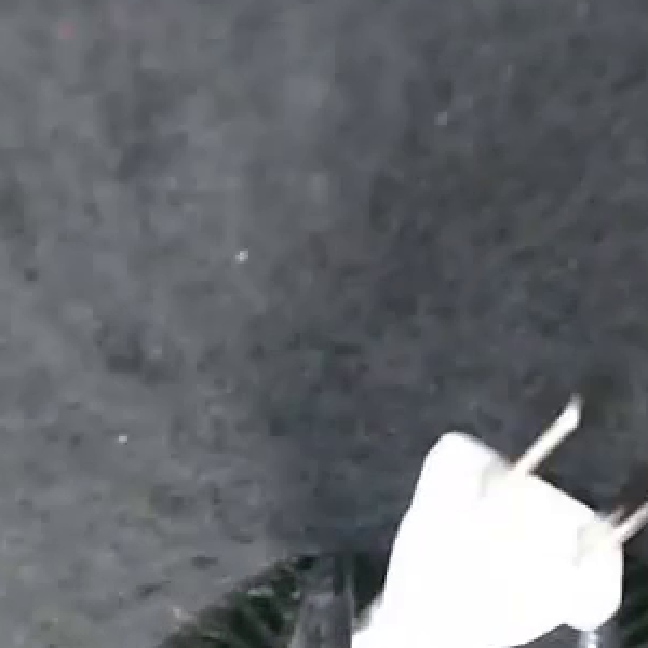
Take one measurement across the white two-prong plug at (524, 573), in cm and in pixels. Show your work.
True size: about 2.6 cm
Edge pixels: (404, 517), (613, 615)
Size in pixels = sqrt((613 - 404)^2 + (615 - 517)^2) = 231 px
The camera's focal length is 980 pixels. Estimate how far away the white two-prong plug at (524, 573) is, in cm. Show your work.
Depth = focal length * true size / size in pixels = 980 * 2.6 / 231 = 11.0 cm
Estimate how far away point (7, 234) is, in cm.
9.0
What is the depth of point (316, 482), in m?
0.108
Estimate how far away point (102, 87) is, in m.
0.083
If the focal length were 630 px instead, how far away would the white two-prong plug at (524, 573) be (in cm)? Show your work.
Depth = focal length * true size / size in pixels = 630 * 2.6 / 231 = 7.1 cm
